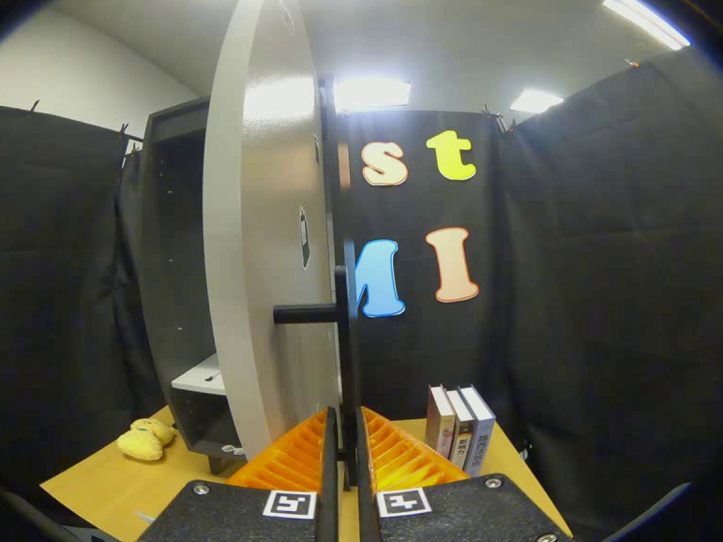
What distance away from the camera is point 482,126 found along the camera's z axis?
0.956 m

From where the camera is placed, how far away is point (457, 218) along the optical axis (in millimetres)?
959

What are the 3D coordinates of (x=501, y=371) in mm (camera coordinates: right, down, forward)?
(489, 395, 936)

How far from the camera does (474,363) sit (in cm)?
93.9

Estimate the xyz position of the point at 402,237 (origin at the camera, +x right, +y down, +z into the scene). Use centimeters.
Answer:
(13.1, -12.1, 96.1)

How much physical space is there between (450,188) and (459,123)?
0.307 metres

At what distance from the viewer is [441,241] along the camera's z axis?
957mm

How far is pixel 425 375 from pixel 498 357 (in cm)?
26.4

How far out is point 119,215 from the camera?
2.764 feet

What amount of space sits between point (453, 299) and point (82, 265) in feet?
4.028

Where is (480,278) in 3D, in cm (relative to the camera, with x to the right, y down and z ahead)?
(38.8, 2.7, 94.9)

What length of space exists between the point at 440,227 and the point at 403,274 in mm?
212

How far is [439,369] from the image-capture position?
939 mm

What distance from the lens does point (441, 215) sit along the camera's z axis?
37.83 inches

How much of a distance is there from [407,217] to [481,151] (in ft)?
1.321

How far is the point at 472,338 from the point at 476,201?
523 mm

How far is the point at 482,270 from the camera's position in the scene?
95.0cm

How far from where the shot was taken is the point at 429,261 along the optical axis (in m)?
0.956
